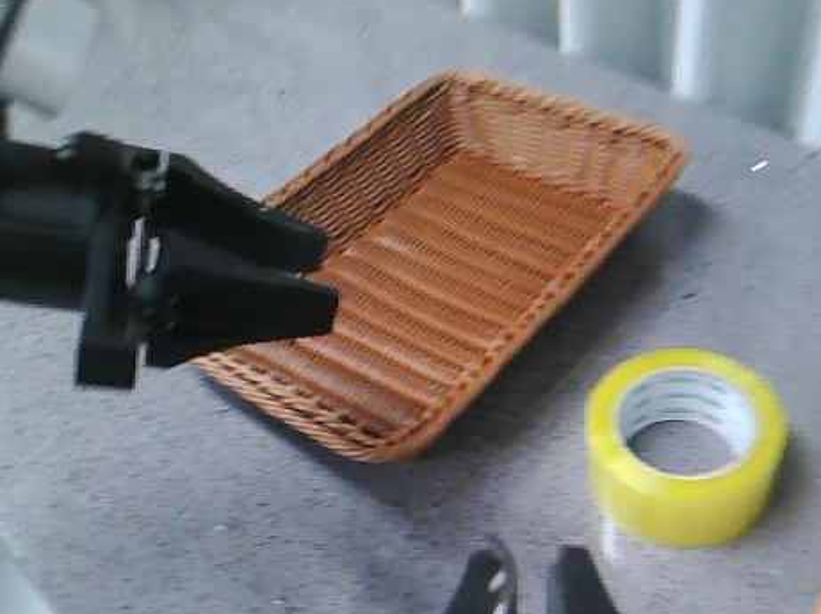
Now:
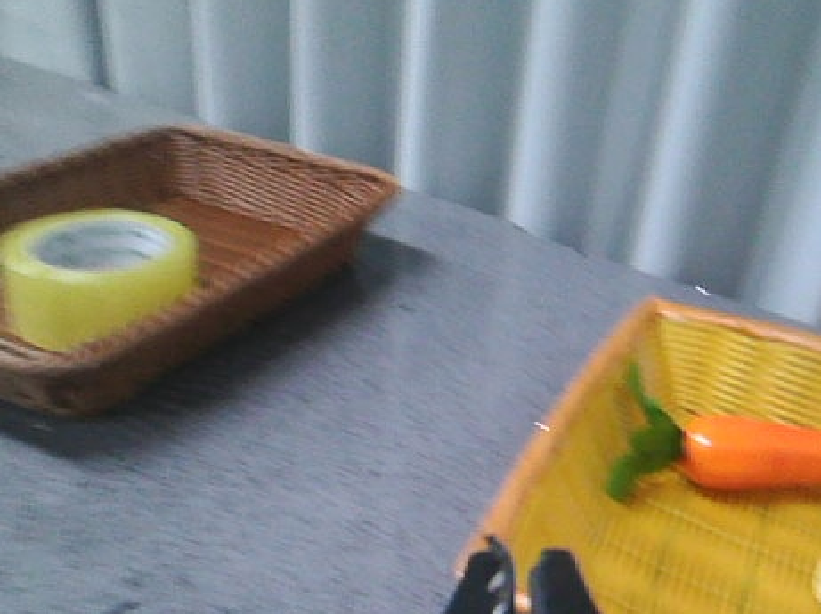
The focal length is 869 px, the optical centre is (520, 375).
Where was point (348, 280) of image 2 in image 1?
[627, 256]
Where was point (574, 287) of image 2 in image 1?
out of view
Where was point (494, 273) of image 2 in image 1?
[785, 232]
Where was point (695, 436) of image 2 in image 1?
out of view
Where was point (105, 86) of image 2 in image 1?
out of view
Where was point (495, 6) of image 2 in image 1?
out of view
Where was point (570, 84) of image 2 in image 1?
out of view
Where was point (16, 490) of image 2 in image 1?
[362, 541]
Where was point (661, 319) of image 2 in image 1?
out of view
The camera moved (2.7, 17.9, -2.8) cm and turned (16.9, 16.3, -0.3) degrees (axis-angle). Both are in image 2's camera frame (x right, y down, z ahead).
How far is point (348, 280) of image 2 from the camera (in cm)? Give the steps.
In image 1: (627, 256)
Lens distortion: small
Corrected for the turn = (627, 256) rotated by (-16.9, -16.3, 0.3) degrees = (376, 516)
Shift in y = 516 - 280 = 236 px
Pixels from centre = 516 - 375 = 141 px
Depth = (focal length * move down - pixels from centre * move ahead) / shift = (869 * 17.9 - 141 * (-2.8)) / 236 = (15555.1 - (-394.8)) / 236 = 15949.9 / 236 = 67.6 cm
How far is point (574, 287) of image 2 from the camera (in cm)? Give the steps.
In image 1: out of view, so can't triangulate
Depth: about 71.1 cm
